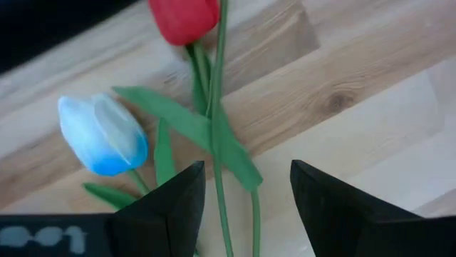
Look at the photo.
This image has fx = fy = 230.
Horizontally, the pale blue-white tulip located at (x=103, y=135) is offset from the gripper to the left.
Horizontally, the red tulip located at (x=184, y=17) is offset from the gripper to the left.
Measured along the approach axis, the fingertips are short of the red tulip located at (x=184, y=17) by 3 centimetres.
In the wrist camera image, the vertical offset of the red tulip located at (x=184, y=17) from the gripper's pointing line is 7 centimetres up.
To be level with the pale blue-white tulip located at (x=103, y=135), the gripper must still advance 1 centimetre.
